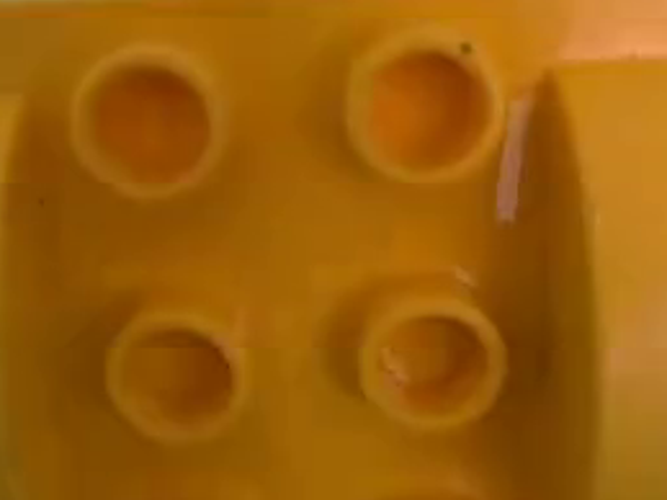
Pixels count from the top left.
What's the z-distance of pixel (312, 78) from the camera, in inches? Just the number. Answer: 2.5
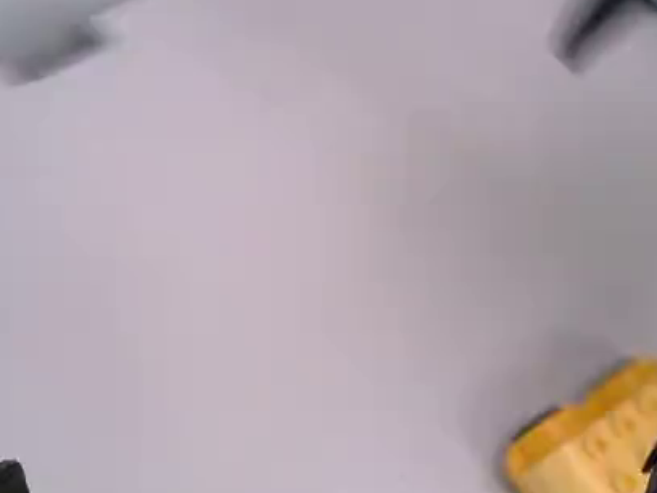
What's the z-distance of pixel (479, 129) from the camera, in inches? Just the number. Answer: 15.5
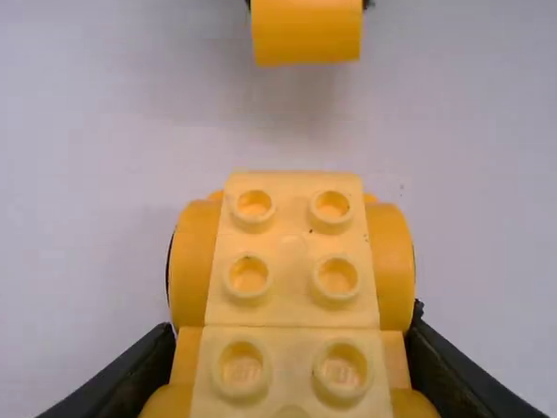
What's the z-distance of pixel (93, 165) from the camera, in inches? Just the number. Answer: 5.2
